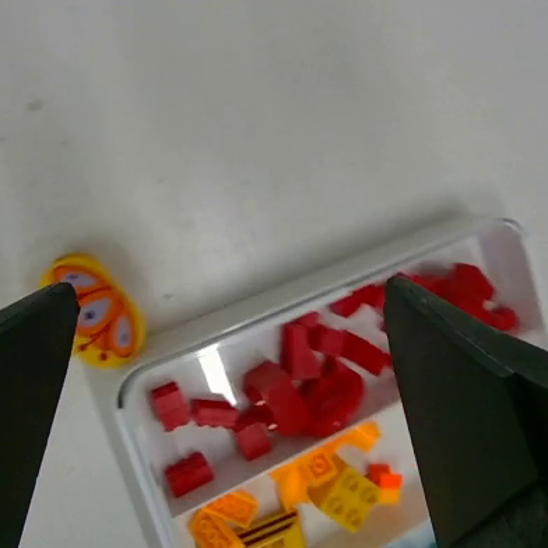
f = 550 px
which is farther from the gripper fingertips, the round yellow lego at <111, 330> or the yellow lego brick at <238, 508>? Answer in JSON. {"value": "yellow lego brick"}
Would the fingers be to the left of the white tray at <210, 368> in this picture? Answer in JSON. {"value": false}
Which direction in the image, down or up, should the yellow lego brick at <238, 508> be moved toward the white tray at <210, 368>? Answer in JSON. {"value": "up"}
